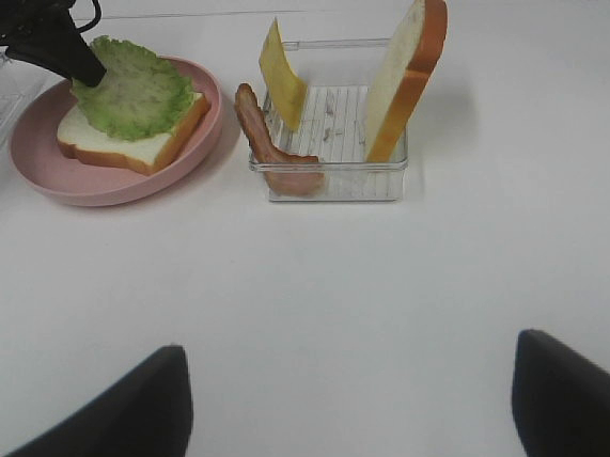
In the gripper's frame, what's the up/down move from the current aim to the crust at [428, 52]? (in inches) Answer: You need 2 inches up.
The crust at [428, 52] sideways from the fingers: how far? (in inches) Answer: Just about 3 inches right.
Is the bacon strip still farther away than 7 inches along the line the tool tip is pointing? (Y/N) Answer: Y
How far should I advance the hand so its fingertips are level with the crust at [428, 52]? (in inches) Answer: Around 13 inches to go.
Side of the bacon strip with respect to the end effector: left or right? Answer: Left, that's it.
